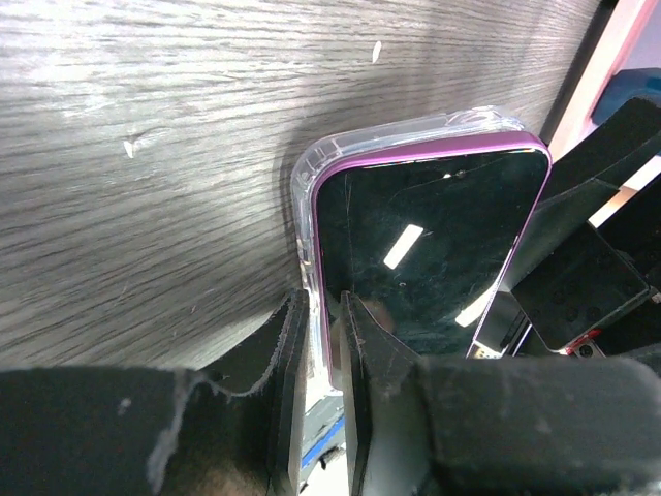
how far left or right do the fingers have to go to be in line with the phone seen at x=423, y=258
In centimetres, please. Round it.
Answer:
right by 4 centimetres
How far does the camera sit from the phone seen at x=423, y=258? In centimetres, please. Round it.
Answer:
14 centimetres
